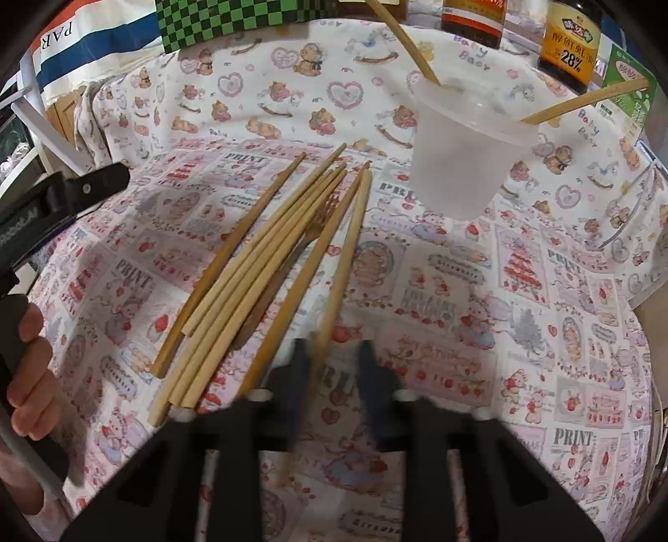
<question>Which has the larger depth value, the spot at (461, 314) or the wooden fork at pixel (292, 254)?</question>
<answer>The wooden fork at pixel (292, 254)</answer>
<question>Is the table at pixel (543, 317) or the spot at (265, 183) the nearer one?</question>
<answer>The table at pixel (543, 317)</answer>
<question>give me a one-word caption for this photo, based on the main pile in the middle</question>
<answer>Chopsticks</answer>
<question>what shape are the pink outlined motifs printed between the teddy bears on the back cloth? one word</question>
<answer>heart</answer>
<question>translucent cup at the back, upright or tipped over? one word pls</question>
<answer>upright</answer>
<question>Estimate the camera's range to the plastic cup at pixel (459, 167). [millimeters]</question>
<answer>147 mm</answer>
<question>Kindly provide the distance between the wooden fork at pixel (292, 254) and the table at pixel (543, 317). [millimeters]</question>
<answer>189 mm</answer>
